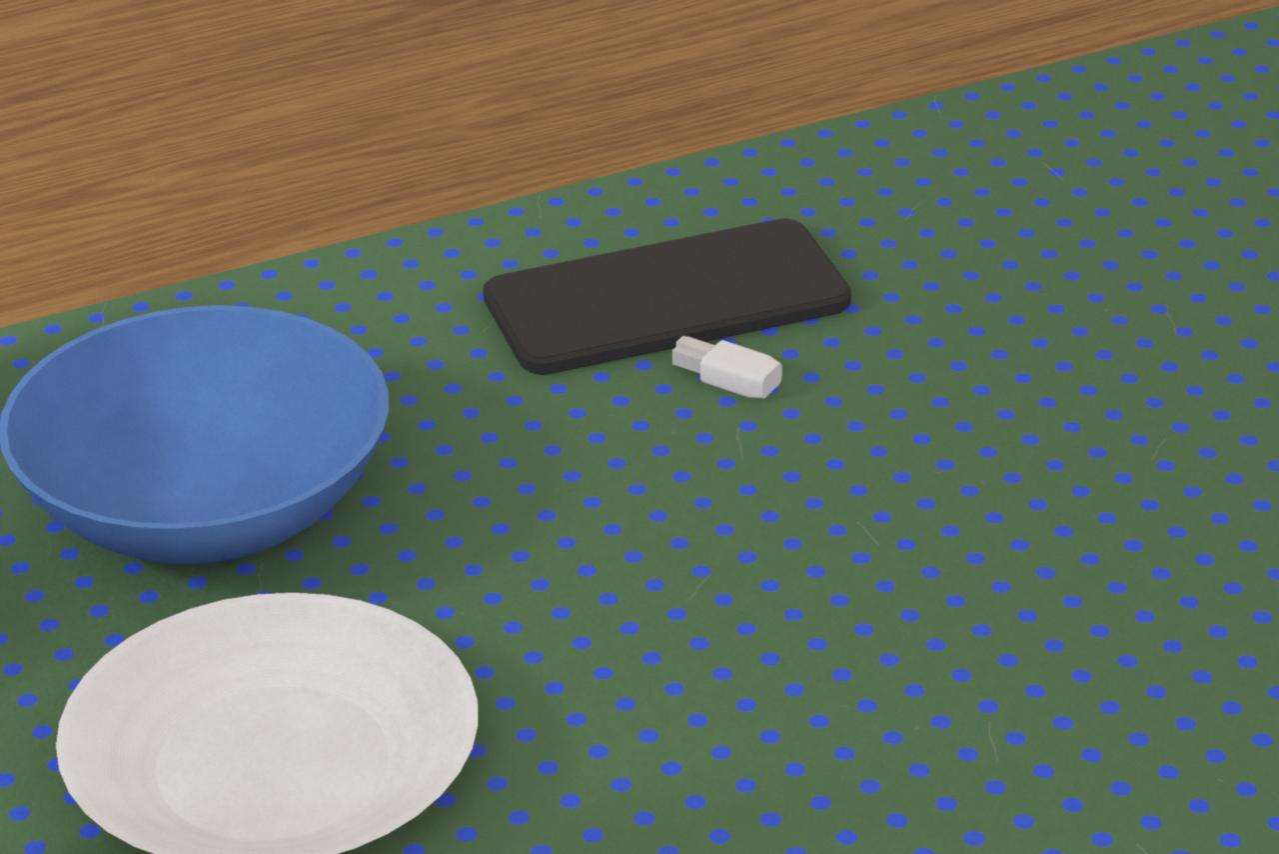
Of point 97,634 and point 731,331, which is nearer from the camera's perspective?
point 97,634

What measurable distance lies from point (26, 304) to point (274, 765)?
1.540 metres

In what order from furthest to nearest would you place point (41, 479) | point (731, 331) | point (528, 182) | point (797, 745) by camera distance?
point (528, 182) > point (731, 331) > point (41, 479) > point (797, 745)

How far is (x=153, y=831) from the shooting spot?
3.453ft

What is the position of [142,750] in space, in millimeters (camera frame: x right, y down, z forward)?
(-169, 110, 1097)

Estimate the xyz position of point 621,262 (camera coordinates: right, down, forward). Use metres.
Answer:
(-0.008, -0.068, 1.342)

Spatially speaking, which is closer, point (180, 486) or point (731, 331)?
point (180, 486)

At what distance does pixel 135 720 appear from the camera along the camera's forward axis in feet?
3.624

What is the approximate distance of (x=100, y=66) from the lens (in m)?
2.894

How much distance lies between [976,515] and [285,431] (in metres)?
0.267

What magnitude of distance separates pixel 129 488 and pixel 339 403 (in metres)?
0.086

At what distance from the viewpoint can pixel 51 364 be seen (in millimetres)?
1227

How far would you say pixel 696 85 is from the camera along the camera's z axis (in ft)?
9.336

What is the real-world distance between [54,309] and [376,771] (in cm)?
154.0

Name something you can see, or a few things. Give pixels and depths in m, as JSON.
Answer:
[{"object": "phone", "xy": [664, 295], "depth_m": 1.321}, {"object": "plug", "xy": [729, 366], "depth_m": 1.271}]

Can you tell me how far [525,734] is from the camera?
1111mm

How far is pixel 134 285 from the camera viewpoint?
2.595 metres

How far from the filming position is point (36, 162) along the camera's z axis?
275.7 cm
